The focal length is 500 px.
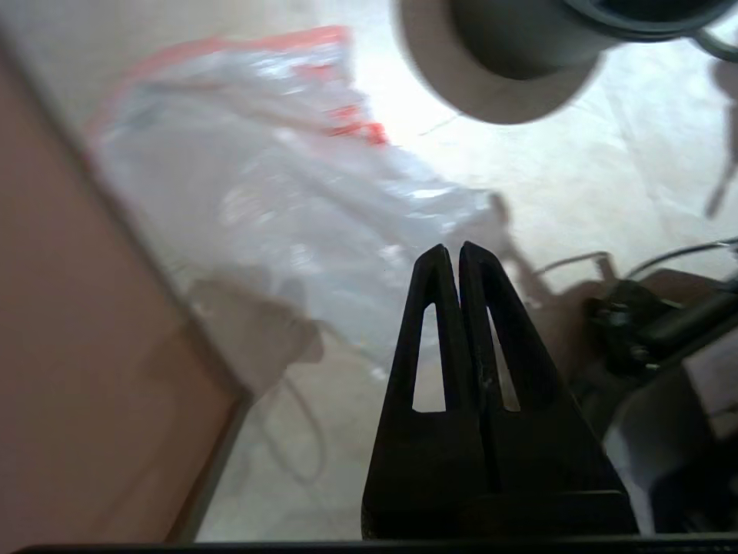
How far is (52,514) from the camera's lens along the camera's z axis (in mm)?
326

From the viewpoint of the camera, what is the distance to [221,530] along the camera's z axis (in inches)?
27.04

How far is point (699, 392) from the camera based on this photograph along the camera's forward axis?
17.14 inches

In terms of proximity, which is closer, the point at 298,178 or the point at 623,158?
the point at 298,178

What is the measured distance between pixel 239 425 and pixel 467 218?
379 mm

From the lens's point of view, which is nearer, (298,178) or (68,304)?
(68,304)

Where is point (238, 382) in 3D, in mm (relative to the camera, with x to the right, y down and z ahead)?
(-165, 135, 653)

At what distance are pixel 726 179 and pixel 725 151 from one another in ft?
0.131

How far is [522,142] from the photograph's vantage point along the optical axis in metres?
0.653

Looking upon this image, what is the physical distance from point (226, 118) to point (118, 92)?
0.128m

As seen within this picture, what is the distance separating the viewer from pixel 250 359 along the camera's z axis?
2.145 feet

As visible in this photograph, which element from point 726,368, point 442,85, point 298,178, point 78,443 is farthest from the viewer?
point 442,85

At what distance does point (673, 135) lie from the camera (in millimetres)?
667

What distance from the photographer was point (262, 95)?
55.0 cm

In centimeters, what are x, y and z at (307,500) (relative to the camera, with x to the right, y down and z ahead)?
(-8.4, 30.4, 68.7)

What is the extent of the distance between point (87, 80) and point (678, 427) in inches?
28.77

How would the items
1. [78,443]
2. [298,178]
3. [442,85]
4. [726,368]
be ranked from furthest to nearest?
[442,85], [298,178], [726,368], [78,443]

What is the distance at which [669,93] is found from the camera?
66.1 centimetres

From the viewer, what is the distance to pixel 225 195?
1.765ft

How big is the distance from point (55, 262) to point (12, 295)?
3.00 inches

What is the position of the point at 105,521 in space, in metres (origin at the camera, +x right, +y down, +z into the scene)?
(-0.181, 0.169, 0.358)

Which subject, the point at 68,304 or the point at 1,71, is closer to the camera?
the point at 68,304

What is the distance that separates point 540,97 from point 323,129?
11.68 inches
